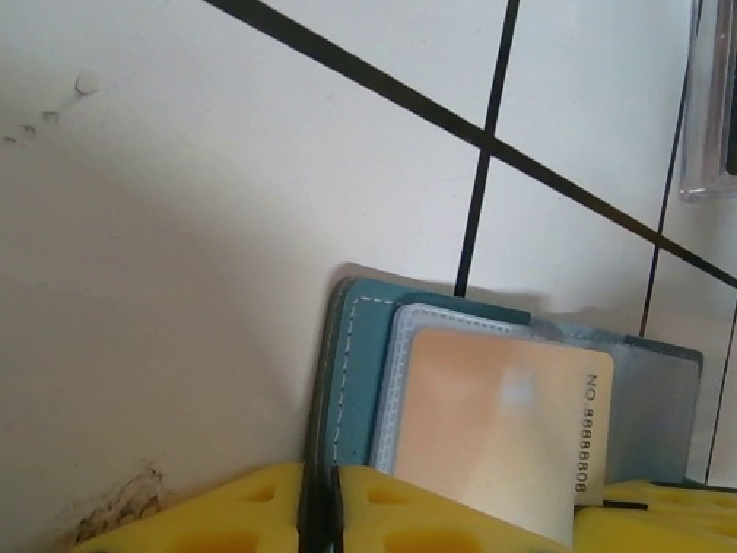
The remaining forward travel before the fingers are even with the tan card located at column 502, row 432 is 0.7 in.
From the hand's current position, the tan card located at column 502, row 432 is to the right.
